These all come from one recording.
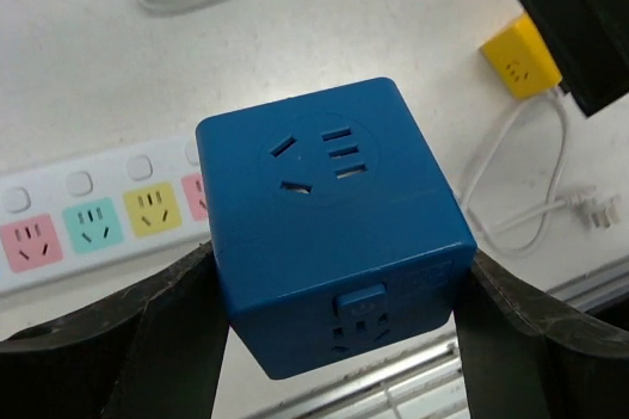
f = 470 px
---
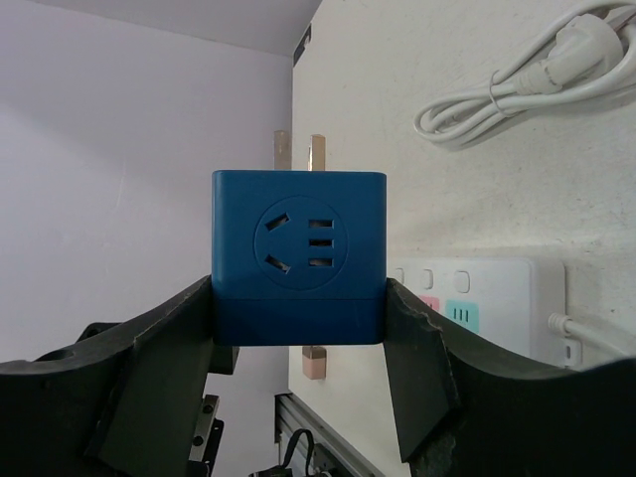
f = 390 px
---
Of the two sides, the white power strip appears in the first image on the left.
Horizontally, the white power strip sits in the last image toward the right.
